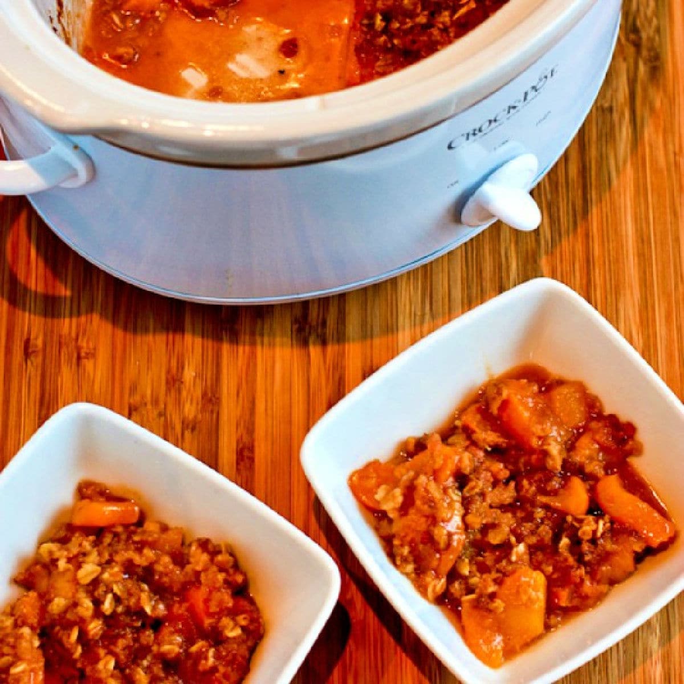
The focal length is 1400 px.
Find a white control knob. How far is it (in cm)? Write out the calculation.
Pixel: (506, 196)
Edges: (465, 225), (538, 167)
Span in pixels = sqrt((538 - 465)^2 + (225 - 167)^2) = 93 px
Physical span: about 3.4 cm
Depth = focal length * physical span / span in pixels = 1400 * 3.4 / 93 = 51.2 cm
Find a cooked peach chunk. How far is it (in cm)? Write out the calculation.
Pixel: (507, 621)
Edges: (474, 652), (544, 577)
Span in pixels = sqrt((544 - 474)^2 + (652 - 577)^2) = 103 px
Physical span: about 4.0 cm
Depth = focal length * physical span / span in pixels = 1400 * 4.0 / 103 = 54.4 cm
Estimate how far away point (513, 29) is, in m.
0.451
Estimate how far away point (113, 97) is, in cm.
44.2
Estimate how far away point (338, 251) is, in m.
0.527
